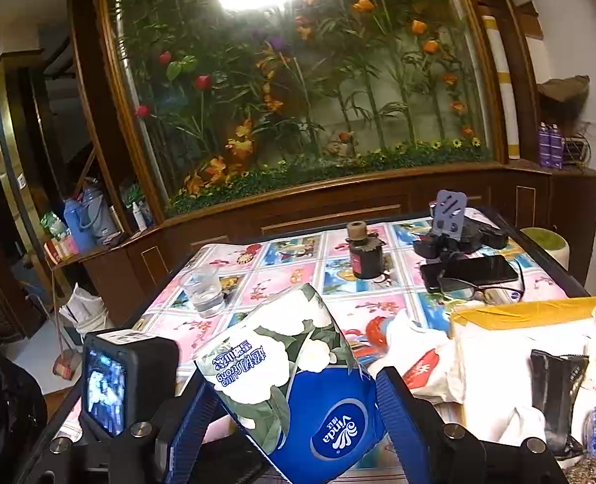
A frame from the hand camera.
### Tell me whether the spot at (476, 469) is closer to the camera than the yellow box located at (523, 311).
yes

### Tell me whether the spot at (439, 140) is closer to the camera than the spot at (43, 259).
yes

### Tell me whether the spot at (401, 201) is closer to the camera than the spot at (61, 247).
yes

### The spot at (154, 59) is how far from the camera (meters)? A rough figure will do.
1.3 metres

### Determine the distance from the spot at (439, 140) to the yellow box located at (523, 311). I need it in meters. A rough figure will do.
1.3 metres

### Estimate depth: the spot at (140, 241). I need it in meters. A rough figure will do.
1.5 metres

